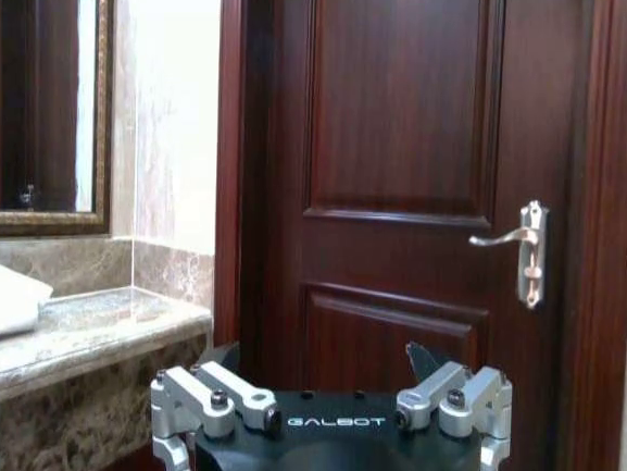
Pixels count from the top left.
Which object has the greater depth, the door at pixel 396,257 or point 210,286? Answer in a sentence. Ranking the door at pixel 396,257 and point 210,286 by depth, the farther comes out as point 210,286.
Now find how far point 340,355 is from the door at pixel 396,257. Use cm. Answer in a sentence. Point 340,355 lies at a distance from the door at pixel 396,257 of about 23.7 centimeters.
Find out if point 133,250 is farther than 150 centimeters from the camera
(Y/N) N
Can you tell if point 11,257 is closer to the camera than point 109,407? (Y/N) N
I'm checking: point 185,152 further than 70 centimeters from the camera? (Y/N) Y
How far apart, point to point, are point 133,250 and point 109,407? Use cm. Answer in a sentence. The actual distance between point 133,250 and point 109,407 is close to 47.9 centimeters.
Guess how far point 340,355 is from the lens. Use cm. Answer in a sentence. In this image, the depth of point 340,355 is roughly 89.6 centimeters.
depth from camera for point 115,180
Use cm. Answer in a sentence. In this image, the depth of point 115,180 is roughly 108.7 centimeters.
